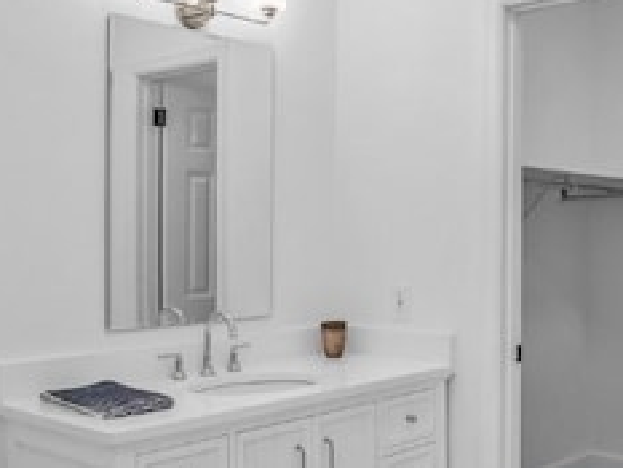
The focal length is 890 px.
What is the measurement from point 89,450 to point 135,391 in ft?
0.95

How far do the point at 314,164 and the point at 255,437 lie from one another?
118 cm

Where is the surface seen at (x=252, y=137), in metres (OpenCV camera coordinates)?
(-0.18, -0.32, 3.06)

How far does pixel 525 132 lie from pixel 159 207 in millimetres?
1695

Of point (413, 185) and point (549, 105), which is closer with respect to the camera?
point (413, 185)

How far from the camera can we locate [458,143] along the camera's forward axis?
2.90 metres

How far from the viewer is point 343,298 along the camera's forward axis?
327 centimetres

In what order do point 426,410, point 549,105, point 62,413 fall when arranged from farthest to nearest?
point 549,105 → point 426,410 → point 62,413

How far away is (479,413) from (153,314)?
42.1 inches

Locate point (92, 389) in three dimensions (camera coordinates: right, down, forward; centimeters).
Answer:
(-57, 42, 250)

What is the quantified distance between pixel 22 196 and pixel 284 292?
0.97m

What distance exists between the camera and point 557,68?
154 inches

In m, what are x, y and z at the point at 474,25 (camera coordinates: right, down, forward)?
(0.54, -0.68, 2.85)

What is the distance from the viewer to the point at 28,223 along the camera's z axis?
2564 millimetres

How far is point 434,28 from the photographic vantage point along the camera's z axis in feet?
9.79

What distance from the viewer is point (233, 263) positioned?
9.88ft

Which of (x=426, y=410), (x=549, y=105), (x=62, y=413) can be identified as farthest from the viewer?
(x=549, y=105)

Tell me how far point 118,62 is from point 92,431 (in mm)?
1126

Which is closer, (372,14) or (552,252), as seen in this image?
(372,14)

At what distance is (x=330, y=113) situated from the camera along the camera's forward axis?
3.30 meters

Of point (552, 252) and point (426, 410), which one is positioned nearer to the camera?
point (426, 410)

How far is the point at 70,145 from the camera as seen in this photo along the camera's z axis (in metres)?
2.65

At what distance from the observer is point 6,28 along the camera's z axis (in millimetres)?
2529
